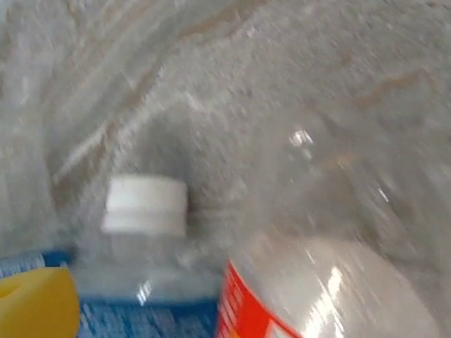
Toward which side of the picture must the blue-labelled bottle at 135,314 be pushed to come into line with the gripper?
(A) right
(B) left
A
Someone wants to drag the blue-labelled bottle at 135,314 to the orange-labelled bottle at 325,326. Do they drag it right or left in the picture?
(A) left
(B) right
B
